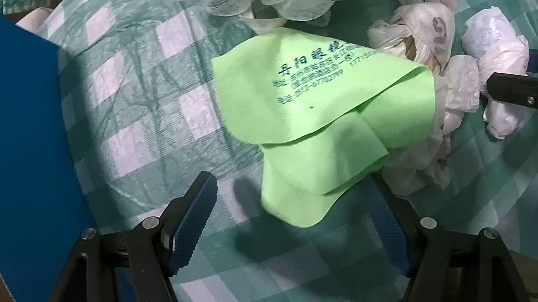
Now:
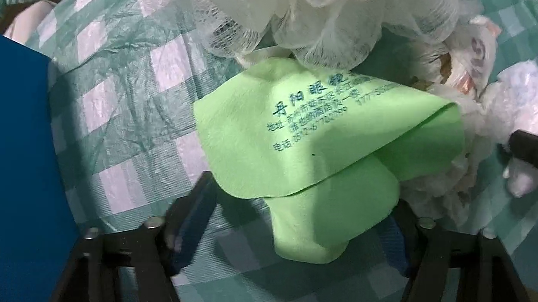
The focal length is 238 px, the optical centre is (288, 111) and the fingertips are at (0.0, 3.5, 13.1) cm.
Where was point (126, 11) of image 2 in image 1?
out of view
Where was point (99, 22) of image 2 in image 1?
[107, 8]
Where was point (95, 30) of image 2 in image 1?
[104, 15]
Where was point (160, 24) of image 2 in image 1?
[163, 3]
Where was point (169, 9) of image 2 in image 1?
out of view
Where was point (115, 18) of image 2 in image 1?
[122, 3]
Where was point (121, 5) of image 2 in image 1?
out of view
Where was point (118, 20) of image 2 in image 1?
[125, 4]
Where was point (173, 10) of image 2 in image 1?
out of view
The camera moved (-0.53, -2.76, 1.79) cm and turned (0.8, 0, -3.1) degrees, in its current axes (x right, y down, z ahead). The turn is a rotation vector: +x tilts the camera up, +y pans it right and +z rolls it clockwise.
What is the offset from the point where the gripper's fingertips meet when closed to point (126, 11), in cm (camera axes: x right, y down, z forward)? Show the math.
Same point in image 1: out of view, so can't triangulate
Depth ≈ 13.7 cm
Right of the camera ≈ -12.3 cm
Down from the camera ≈ -7.6 cm
From the fingertips = (right, down, depth) − fingertips = (-12.3, -7.6, 13.7) − (0.0, 3.5, 13.1) = (-12.3, -11.1, 0.6) cm
Between the fingers? no
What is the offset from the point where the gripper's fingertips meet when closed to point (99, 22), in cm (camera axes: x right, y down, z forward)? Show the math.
Same point in image 1: (107, 8)
Lens distortion: too large to triangulate
Depth ≈ 13.7 cm
Right of the camera ≈ -15.3 cm
Down from the camera ≈ -7.2 cm
From the fingertips = (right, down, depth) − fingertips = (-15.3, -7.2, 13.7) − (0.0, 3.5, 13.1) = (-15.3, -10.7, 0.6) cm
Between the fingers? no
